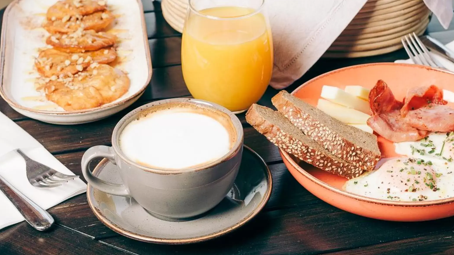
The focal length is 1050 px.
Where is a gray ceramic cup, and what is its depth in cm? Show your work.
Position in the image: (171, 182)
Edges: (83, 175), (239, 165)
Apparent size = sqrt((239 - 83)^2 + (175 - 165)^2) = 156 px
Physical size: about 12.4 cm
Distance = focal length * physical size / apparent size = 1050 * 12.4 / 156 = 83.5 cm
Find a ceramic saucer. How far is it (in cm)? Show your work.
Position in the image: (186, 230)
Edges: (96, 216), (267, 197)
Apparent size = sqrt((267 - 96)^2 + (216 - 197)^2) = 172 px
Physical size: about 14.2 cm
Distance = focal length * physical size / apparent size = 1050 * 14.2 / 172 = 86.7 cm
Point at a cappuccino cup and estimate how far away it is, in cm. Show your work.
Position in the image: (172, 157)
Edges: (83, 173), (242, 144)
Apparent size = sqrt((242 - 83)^2 + (173 - 144)^2) = 162 px
Physical size: about 13.0 cm
Distance = focal length * physical size / apparent size = 1050 * 13.0 / 162 = 84.3 cm
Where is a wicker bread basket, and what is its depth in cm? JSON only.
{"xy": [355, 37], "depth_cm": 111.3}
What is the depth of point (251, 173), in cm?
90.5
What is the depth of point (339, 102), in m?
0.97
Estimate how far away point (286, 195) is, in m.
0.90
